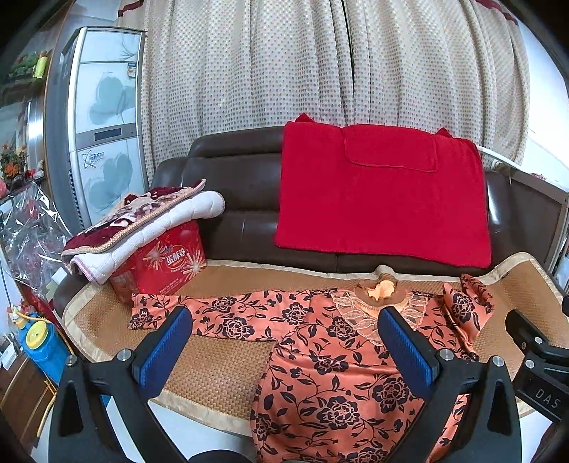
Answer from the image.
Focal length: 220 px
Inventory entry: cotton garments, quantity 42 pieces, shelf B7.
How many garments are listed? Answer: The entry lists 42 pieces.
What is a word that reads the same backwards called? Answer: A palindrome
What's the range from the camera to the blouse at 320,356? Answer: 40.3 cm
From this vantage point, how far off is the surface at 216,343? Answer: 44.6 cm
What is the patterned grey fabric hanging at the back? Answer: It is a pair of curtains.
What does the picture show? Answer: Black robot grippers with blue pads face an orange and black floral garment laid on a tan woven surface, with a dark padded backrest and patterned curtains behind it.
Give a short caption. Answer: A floral garment is spread out in front of two robot grippers.
